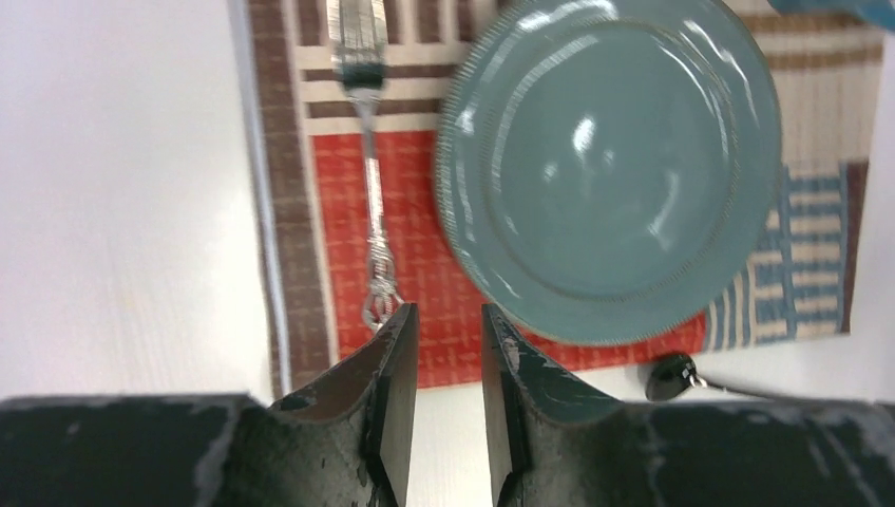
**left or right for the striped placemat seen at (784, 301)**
right

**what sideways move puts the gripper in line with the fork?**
left 4.9cm

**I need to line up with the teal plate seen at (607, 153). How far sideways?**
right 9.6cm

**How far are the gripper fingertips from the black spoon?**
23.2cm

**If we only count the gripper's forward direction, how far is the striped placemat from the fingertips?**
9.6cm

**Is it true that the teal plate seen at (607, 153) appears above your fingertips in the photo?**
yes

